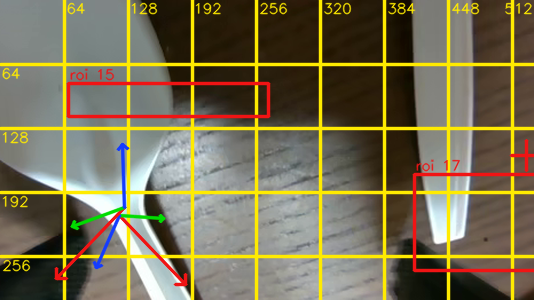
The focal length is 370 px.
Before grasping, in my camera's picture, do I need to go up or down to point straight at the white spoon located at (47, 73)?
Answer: up
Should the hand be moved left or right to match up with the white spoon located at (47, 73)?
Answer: left
